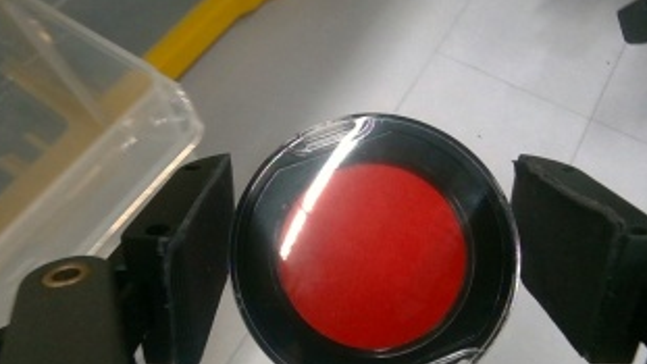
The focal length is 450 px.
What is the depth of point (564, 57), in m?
0.261
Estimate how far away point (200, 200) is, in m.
0.083
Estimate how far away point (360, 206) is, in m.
0.091
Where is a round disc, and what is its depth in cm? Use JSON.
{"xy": [373, 258], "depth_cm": 8.9}
